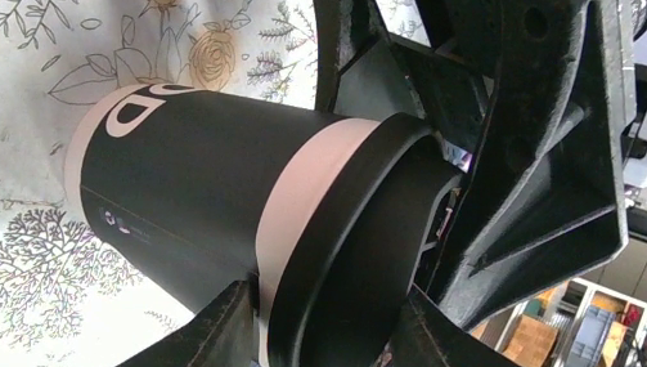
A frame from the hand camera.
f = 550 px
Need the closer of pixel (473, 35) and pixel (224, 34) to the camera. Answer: Pixel (473, 35)
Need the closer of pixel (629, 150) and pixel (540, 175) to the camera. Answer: Pixel (540, 175)
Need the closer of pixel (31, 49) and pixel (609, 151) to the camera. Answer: Pixel (609, 151)
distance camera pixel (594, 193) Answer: 15.6 centimetres
